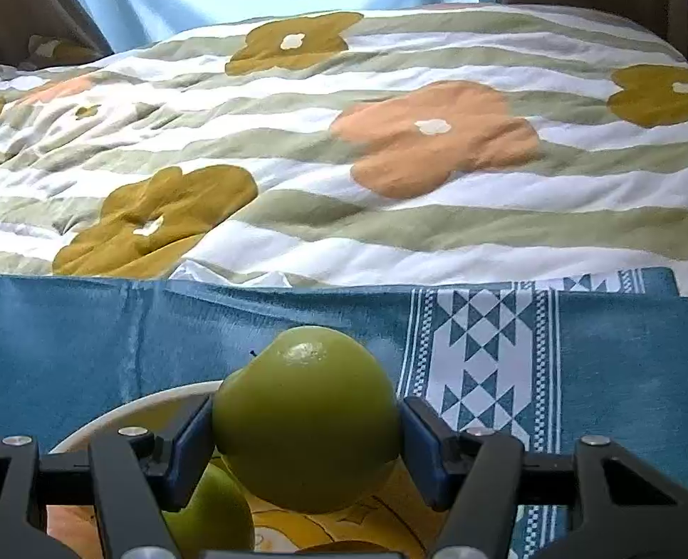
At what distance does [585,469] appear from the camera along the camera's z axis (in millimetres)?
80

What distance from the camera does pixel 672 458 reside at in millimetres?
168

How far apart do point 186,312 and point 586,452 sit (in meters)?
0.23

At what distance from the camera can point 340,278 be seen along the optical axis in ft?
1.82

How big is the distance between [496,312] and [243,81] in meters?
0.85

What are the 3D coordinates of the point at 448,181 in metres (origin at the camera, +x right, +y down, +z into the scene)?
(0.128, -0.120, 0.634)

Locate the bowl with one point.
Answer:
(110, 420)

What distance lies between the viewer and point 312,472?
116mm

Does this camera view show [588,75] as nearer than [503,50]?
Yes

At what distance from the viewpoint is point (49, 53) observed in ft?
4.61

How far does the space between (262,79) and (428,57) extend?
30.4 centimetres

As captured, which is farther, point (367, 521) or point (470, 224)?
point (470, 224)

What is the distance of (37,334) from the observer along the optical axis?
0.936 ft

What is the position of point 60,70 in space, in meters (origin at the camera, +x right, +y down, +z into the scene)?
(-0.772, -0.584, 1.237)

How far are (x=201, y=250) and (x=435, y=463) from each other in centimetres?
52.6

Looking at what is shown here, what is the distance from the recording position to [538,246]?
0.52 meters

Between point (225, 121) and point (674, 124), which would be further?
point (225, 121)

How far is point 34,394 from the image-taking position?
0.25 meters
